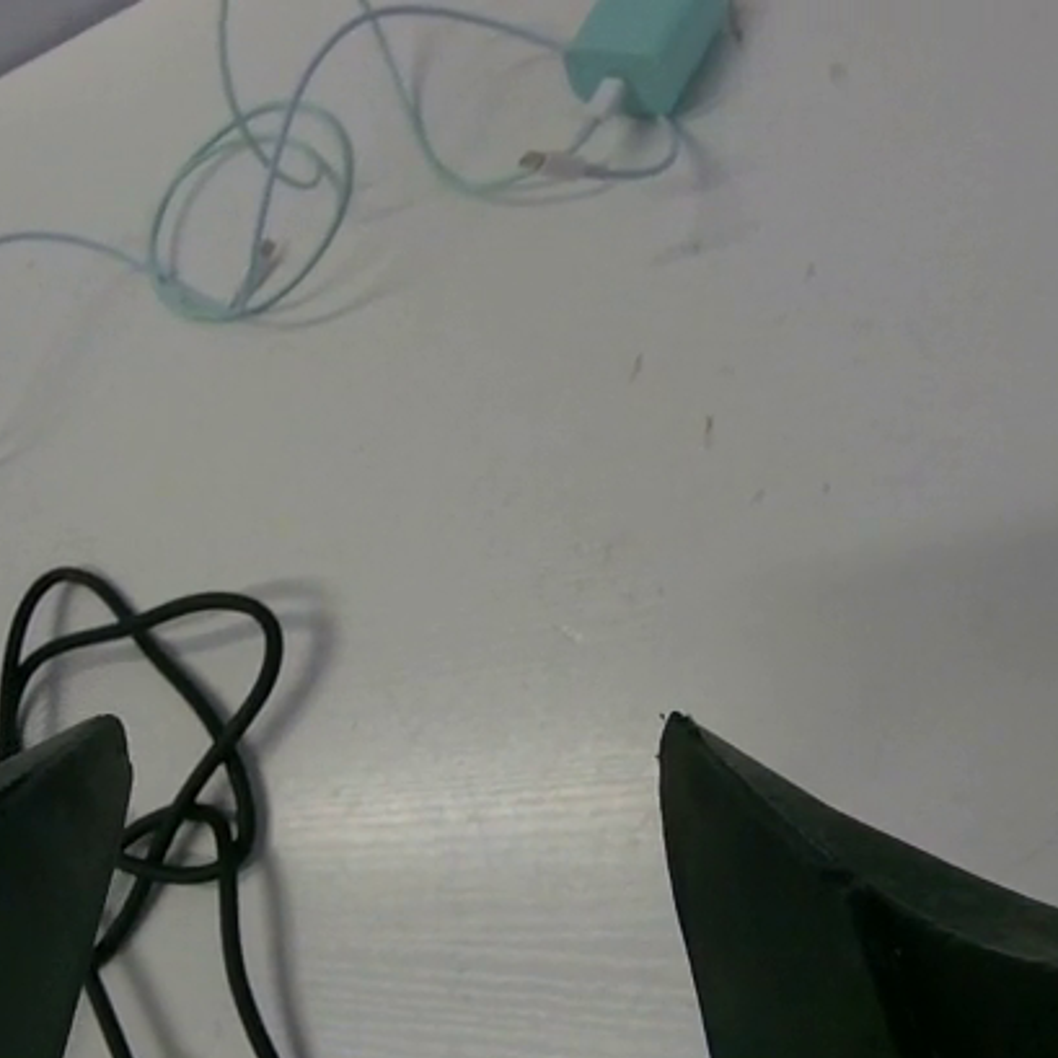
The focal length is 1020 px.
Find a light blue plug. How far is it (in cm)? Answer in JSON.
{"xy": [653, 45], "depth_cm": 34.9}
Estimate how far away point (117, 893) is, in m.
0.406
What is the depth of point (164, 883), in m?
0.383
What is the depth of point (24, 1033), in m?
0.113
